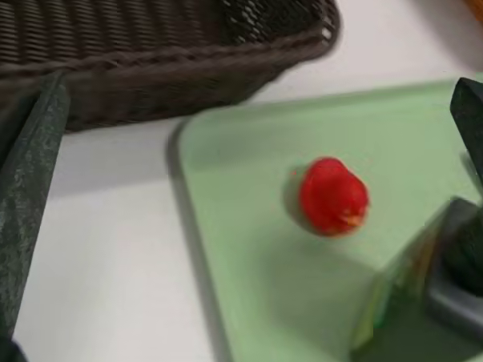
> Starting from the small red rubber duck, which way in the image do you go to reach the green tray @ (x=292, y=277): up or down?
down
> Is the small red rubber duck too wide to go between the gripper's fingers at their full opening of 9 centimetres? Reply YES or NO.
NO
